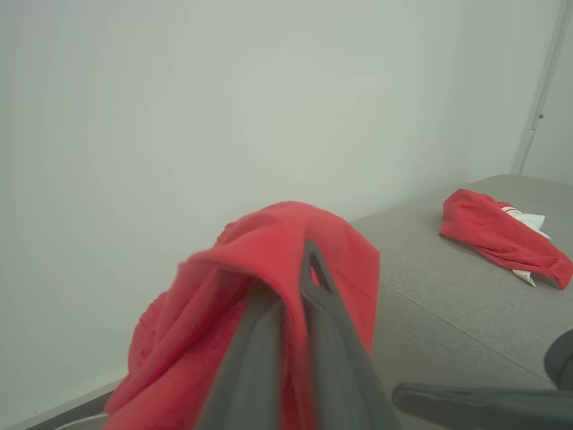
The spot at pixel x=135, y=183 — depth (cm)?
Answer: 49.3 centimetres
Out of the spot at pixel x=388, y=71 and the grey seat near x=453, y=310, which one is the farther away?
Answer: the spot at pixel x=388, y=71
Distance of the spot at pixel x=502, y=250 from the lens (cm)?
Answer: 44.9 centimetres
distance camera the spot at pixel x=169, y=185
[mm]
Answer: 527 millimetres
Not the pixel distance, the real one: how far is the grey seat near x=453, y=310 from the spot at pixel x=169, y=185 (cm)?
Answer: 50.2 centimetres
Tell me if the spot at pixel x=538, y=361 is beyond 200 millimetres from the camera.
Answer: yes
